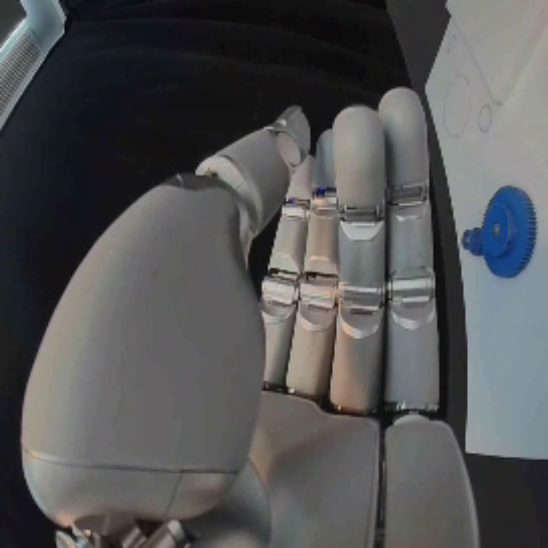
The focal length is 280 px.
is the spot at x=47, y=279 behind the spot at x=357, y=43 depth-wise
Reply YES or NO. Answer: NO
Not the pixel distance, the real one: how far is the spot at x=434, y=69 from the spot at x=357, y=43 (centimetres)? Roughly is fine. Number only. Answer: 68
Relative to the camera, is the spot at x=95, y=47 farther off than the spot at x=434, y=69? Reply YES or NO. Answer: YES
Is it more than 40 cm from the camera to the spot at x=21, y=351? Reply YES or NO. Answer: YES
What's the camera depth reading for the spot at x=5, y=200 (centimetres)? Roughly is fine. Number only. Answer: 69
